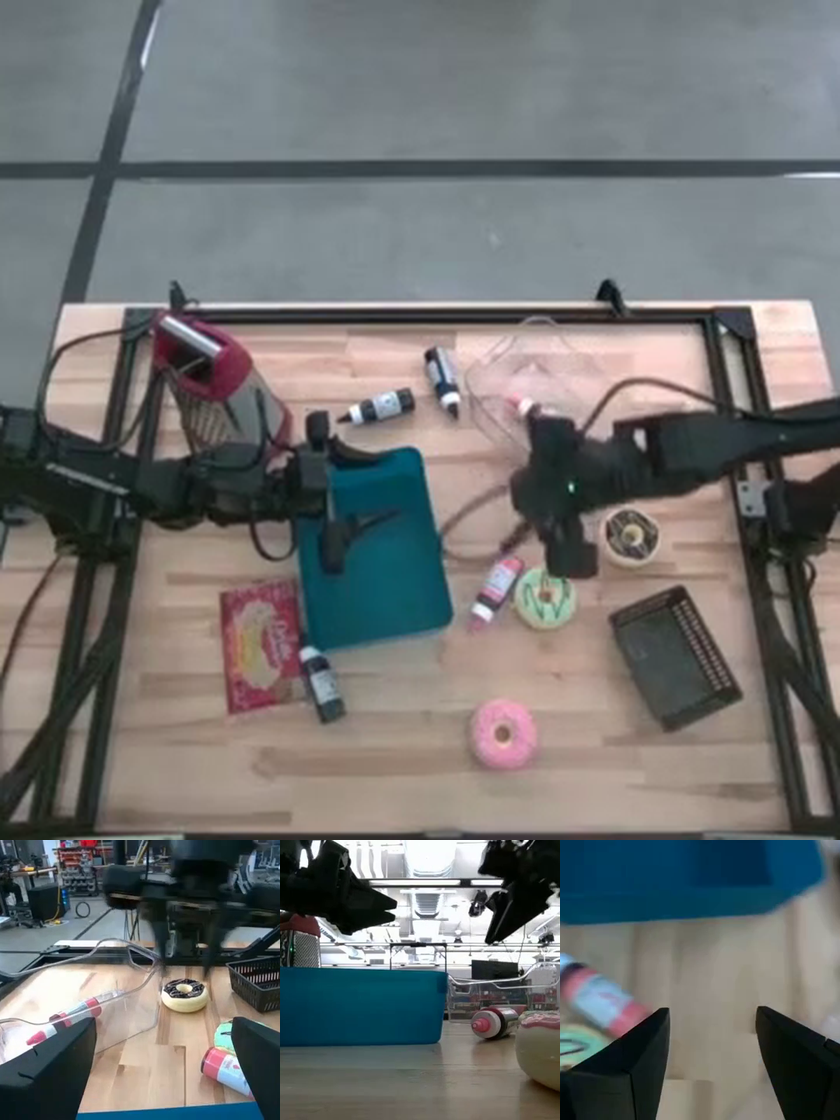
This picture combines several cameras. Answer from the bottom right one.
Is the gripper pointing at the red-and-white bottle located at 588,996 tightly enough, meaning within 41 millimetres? No.
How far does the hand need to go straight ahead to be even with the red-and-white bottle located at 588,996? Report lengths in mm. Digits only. 83
